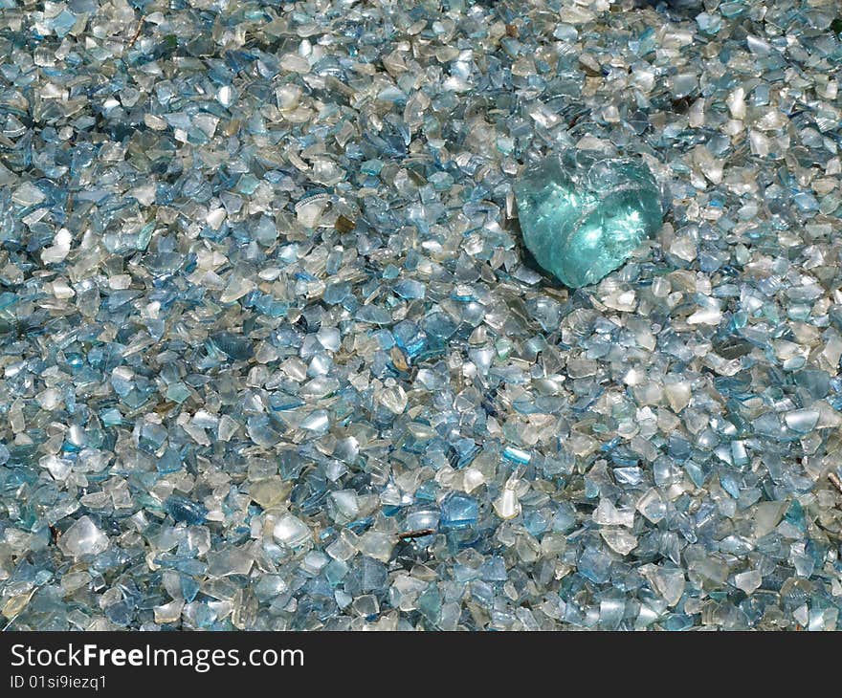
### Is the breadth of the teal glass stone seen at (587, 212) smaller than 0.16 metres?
yes

